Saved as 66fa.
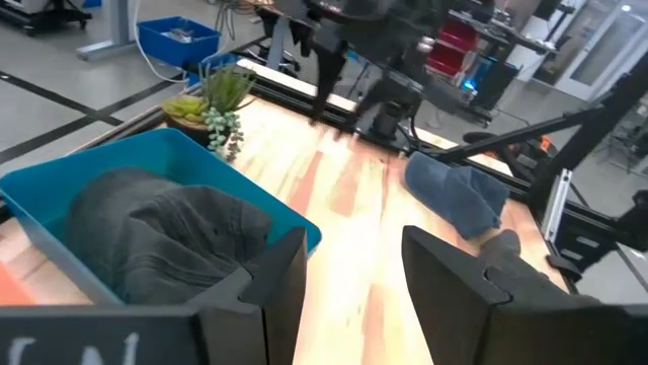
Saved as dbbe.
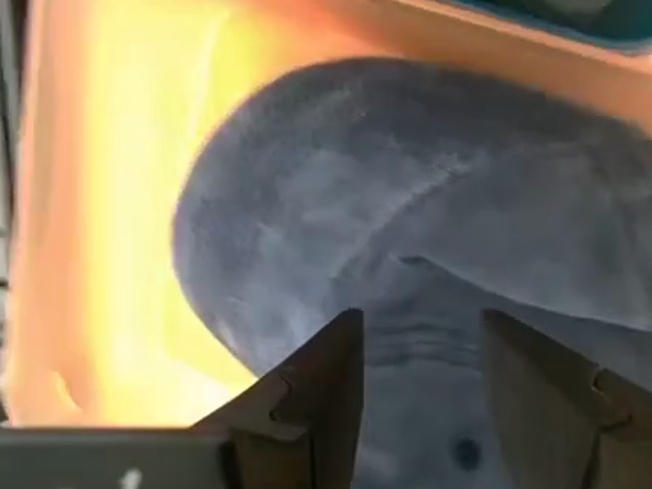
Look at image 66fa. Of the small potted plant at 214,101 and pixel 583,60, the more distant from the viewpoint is pixel 583,60.
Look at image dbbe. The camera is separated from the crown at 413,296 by 0.1 m.
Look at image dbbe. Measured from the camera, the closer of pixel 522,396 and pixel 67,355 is pixel 522,396.
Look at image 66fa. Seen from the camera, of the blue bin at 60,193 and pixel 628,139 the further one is pixel 628,139.
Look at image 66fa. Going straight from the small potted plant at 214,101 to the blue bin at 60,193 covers 0.2 m.
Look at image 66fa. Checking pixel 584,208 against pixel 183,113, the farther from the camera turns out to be pixel 584,208.
